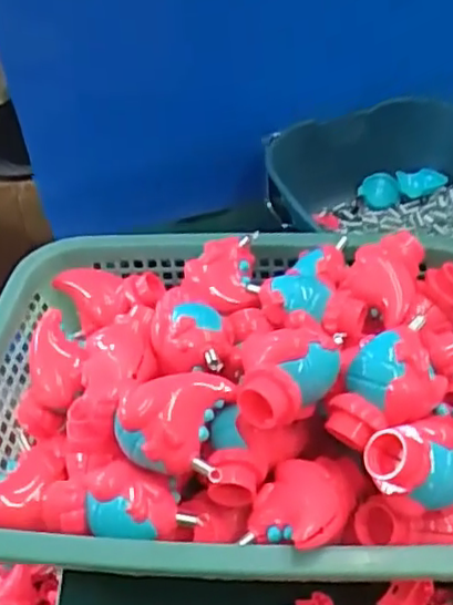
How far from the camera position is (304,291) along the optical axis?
0.446 meters

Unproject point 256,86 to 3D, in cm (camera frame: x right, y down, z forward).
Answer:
(2.4, -17.1, 56.7)

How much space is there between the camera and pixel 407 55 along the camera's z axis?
638mm

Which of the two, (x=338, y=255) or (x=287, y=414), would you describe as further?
(x=338, y=255)

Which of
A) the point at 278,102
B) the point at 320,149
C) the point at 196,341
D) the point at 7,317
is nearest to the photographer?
the point at 196,341

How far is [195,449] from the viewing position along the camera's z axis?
36.7 centimetres

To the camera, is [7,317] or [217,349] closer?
[217,349]

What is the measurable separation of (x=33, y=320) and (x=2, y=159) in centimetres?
93.4

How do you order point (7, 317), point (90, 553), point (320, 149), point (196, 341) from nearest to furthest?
point (90, 553) → point (196, 341) → point (7, 317) → point (320, 149)

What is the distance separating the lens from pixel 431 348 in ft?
1.442

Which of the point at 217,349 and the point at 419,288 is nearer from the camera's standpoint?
the point at 217,349

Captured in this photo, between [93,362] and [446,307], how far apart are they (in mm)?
244

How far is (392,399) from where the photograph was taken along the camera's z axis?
357 millimetres

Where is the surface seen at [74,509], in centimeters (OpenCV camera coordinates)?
(-8.0, 10.8, 36.7)

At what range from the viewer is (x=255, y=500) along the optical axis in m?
0.370

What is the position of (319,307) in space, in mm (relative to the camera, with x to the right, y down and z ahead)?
(60, 3, 450)

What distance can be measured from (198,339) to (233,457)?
76mm

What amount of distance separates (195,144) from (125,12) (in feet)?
0.824

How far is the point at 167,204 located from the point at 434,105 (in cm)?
29.2

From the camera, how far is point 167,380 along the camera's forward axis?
38.1cm

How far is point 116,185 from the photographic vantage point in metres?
0.691

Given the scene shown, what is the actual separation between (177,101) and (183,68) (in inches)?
2.24

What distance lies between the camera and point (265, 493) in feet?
1.215
